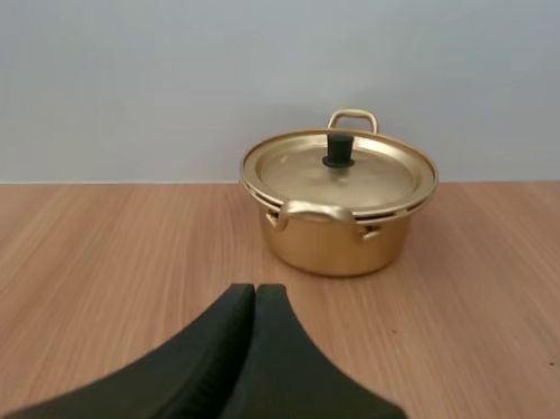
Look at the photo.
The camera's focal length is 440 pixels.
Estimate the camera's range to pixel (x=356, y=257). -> ~13.3 inches
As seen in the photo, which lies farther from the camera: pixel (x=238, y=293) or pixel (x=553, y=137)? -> pixel (x=553, y=137)
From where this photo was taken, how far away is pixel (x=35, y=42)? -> ~16.7 inches
